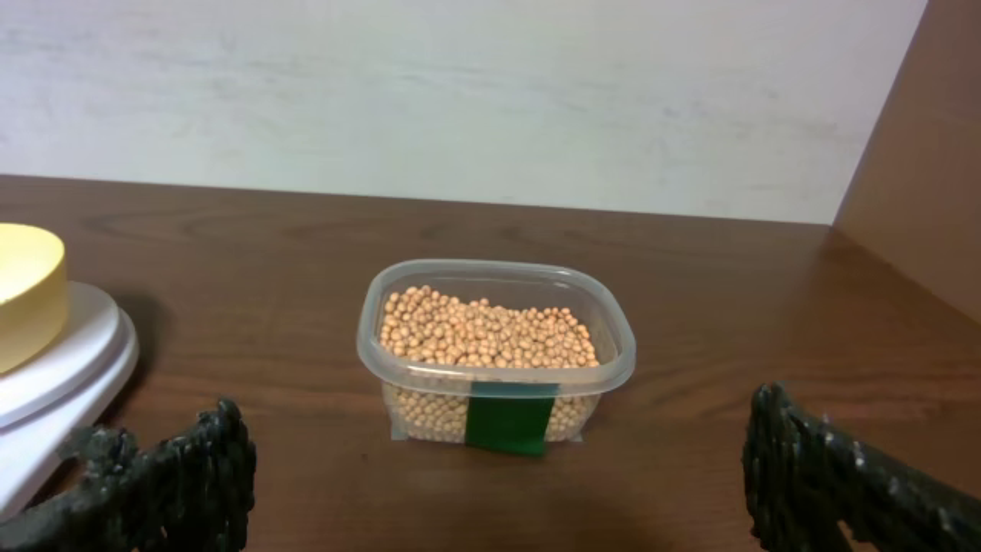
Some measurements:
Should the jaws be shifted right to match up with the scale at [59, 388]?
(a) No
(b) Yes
(a) No
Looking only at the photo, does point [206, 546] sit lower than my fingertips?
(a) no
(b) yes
(b) yes
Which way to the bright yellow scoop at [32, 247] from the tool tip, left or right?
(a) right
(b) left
(b) left
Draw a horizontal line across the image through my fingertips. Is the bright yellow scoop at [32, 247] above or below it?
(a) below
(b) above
(b) above
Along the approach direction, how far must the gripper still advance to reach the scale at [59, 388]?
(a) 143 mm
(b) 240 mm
(a) 143 mm
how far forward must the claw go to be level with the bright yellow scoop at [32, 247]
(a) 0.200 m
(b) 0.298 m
(a) 0.200 m
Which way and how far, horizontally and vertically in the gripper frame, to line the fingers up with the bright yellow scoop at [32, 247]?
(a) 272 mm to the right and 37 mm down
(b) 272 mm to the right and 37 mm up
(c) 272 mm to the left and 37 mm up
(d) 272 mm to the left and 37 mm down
(d) 272 mm to the left and 37 mm down
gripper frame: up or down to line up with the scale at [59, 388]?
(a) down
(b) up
(a) down
